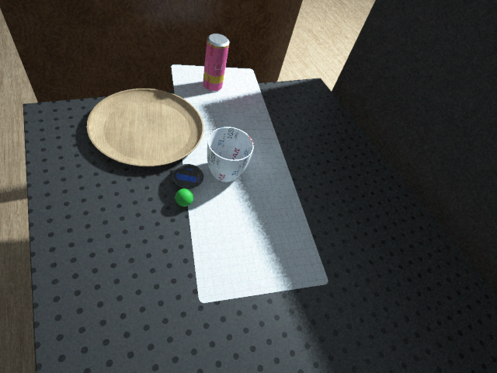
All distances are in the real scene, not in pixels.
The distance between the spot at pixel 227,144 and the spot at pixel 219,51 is 9.5 in.
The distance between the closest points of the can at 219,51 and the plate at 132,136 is 3.5 in.
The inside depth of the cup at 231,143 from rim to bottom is 3.3 in.
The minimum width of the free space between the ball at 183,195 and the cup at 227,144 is 2.5 in.
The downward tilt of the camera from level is 51 deg.
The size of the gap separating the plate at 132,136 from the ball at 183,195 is 2.8 in.
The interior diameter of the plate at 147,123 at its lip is 9.4 in.
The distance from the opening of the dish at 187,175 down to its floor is 0.4 in.
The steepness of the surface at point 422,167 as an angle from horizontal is 90 deg.
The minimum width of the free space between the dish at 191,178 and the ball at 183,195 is 0.4 in.
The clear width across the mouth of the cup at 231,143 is 3.4 in.
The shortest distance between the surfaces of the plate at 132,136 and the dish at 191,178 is 0.4 in.
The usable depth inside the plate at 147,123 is 0.6 in.
